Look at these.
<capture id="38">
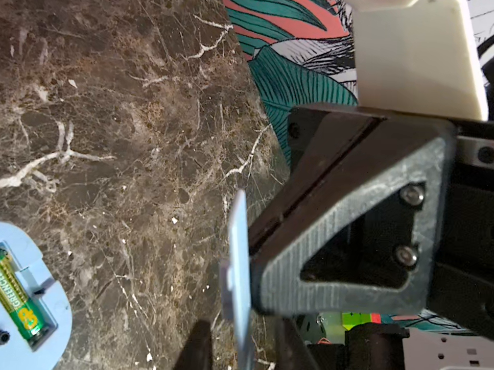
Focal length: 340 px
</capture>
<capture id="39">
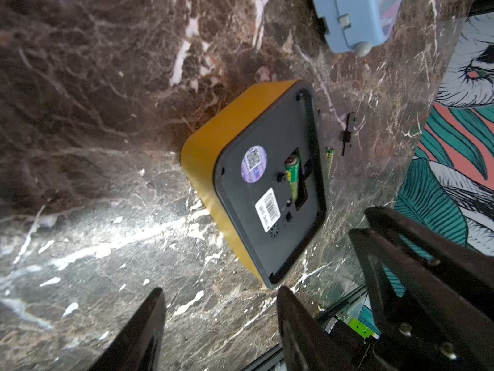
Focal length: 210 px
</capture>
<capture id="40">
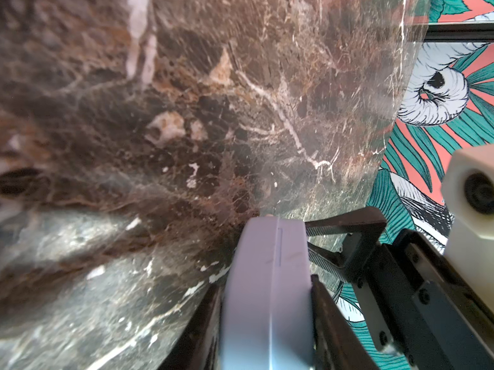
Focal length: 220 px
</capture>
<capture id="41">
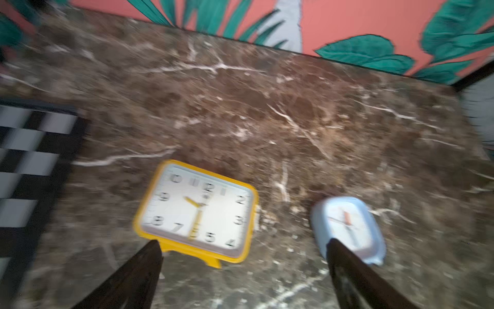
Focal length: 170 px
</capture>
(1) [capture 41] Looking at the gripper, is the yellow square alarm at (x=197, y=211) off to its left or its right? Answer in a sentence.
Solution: The side of the gripper that the yellow square alarm at (x=197, y=211) is on is the left.
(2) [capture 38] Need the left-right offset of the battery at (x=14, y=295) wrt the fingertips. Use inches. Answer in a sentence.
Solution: The side-to-side move that centers the gripper on the battery at (x=14, y=295) is 4.9 inches to the left.
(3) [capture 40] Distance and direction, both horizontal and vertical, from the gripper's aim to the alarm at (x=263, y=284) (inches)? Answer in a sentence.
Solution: Aiming the tool tip at the alarm at (x=263, y=284) without moving forward requires 0.0 inches to the left and 0.2 inches up.
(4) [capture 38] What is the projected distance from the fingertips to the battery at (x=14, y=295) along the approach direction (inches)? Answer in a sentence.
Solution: The axial distance from the jaws to the battery at (x=14, y=295) is 2.7 inches.
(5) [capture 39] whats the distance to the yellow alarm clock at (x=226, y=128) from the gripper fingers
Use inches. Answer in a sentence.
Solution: Distance from the claw tips to the yellow alarm clock at (x=226, y=128) is estimated at 3.4 inches.
